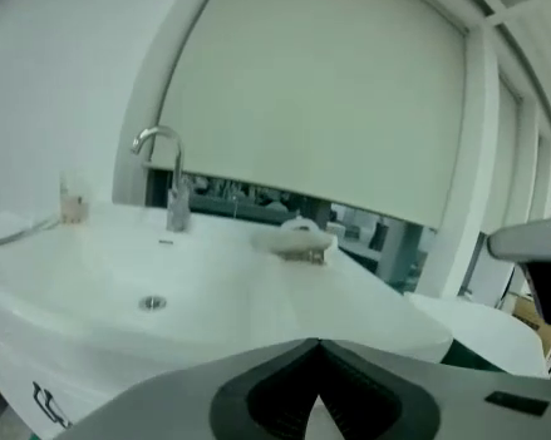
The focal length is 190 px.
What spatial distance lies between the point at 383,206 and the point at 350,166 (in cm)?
26.5

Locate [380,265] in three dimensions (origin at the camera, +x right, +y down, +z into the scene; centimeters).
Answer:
(87.8, 36.9, 138.9)

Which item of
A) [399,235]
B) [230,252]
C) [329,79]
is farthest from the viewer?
[399,235]

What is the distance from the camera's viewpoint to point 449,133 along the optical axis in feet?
2.659

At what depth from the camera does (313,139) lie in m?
0.769

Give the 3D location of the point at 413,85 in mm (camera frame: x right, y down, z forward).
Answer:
(683, -756, 751)

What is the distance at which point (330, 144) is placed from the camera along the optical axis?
2.550ft

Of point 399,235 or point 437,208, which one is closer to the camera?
point 437,208

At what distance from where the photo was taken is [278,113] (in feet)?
2.433

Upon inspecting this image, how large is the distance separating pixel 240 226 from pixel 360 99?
2.512ft

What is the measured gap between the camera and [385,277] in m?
1.307

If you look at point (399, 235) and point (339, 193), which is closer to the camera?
point (339, 193)

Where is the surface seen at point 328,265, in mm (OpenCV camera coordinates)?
(139, 120, 479)

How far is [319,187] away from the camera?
2.635 ft

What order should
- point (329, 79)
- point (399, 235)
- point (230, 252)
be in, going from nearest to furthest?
1. point (230, 252)
2. point (329, 79)
3. point (399, 235)

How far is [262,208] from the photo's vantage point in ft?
4.482

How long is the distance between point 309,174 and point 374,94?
516 millimetres

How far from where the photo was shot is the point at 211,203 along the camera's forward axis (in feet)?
4.385

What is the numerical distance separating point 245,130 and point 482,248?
2244 millimetres

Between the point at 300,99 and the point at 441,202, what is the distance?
97.0 cm

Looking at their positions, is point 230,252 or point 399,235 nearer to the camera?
point 230,252

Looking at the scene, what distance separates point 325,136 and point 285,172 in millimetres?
235

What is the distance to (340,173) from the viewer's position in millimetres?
801
